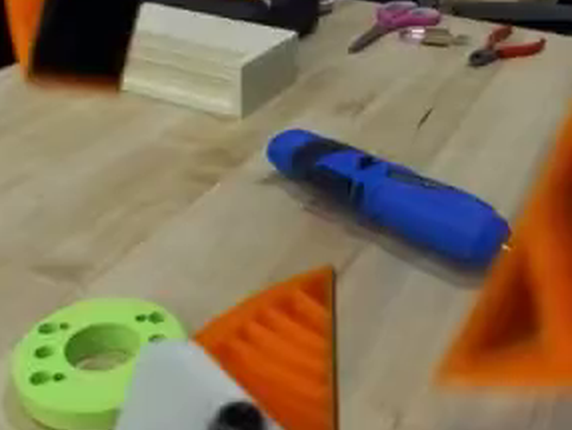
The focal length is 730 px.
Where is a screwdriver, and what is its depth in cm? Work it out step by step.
Position in the image: (437, 215)
Endpoints: (375, 222), (398, 165)
Size in the image = √((398 - 375)² + (222 - 165)²) = 61 px
Actual size ≈ 4.3 cm
Depth = focal length × actual size / size in the image = 730 × 4.3 / 61 = 51.5 cm
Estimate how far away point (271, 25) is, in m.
0.77
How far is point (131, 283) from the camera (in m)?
0.46
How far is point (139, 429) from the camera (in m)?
0.13
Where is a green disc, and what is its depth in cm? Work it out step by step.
Position in the image: (77, 355)
Endpoints: (37, 420), (133, 300)
Size in the image = √((133 - 37)² + (420 - 300)²) = 154 px
Actual size ≈ 8.4 cm
Depth = focal length × actual size / size in the image = 730 × 8.4 / 154 = 39.8 cm
